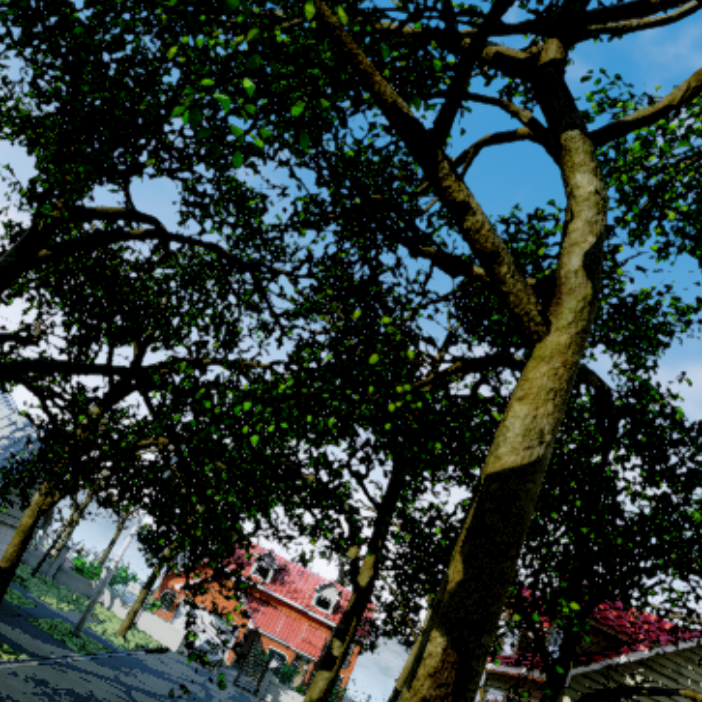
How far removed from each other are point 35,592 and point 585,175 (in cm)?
3390

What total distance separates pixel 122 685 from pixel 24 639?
4.02 metres

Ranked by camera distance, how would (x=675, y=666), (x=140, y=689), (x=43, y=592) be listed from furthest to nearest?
(x=43, y=592), (x=140, y=689), (x=675, y=666)

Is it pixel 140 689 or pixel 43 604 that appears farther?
pixel 43 604

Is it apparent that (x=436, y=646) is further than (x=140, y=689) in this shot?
No

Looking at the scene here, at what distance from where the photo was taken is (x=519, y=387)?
7.01 m

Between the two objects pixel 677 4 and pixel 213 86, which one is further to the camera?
pixel 677 4

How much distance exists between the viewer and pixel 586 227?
316 inches

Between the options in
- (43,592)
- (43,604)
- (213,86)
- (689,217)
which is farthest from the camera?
(43,592)

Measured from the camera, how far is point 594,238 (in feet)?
26.1

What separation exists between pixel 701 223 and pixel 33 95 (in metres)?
11.8

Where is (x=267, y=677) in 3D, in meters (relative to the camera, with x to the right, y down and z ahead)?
(-5.51, 20.83, 40.48)

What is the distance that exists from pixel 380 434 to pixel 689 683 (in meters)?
15.0

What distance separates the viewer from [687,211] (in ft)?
40.9

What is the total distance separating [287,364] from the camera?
17.8 meters

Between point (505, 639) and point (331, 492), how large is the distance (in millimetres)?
18304

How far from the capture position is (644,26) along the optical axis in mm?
10163

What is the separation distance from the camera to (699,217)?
486 inches

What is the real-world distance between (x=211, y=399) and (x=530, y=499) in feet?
20.0

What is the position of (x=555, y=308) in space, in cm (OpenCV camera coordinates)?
(241, -54, 756)

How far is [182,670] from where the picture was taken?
34380 mm

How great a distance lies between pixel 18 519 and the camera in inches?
947

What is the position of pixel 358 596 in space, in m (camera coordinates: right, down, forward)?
(0.16, 7.97, 20.76)
